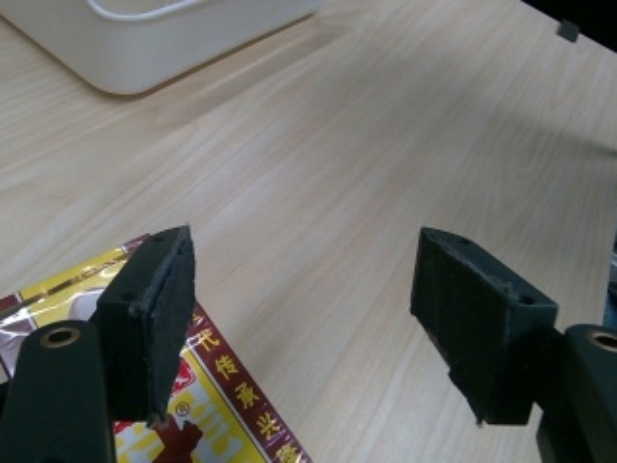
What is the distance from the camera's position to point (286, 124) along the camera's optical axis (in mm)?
248

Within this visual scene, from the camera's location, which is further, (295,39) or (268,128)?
(295,39)

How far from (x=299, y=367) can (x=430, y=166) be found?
0.523ft

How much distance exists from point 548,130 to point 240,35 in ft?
0.806

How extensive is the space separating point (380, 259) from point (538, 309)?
142 millimetres

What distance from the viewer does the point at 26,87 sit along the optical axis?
0.200 meters

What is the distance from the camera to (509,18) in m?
0.452

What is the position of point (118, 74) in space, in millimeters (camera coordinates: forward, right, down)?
(201, -95, -79)

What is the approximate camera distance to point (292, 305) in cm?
18.2

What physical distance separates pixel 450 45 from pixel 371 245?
248 mm

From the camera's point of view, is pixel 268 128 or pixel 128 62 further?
pixel 268 128

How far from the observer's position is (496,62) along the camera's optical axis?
38.3cm

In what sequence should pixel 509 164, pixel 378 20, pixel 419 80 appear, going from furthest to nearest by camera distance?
pixel 378 20 > pixel 419 80 > pixel 509 164

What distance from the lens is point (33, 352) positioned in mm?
59

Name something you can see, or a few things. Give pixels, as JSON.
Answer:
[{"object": "flat snack packet", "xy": [178, 406]}]

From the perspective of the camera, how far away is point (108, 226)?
0.173 meters

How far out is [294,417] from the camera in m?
0.156

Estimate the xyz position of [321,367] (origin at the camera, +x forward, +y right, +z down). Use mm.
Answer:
(171, 5, 55)
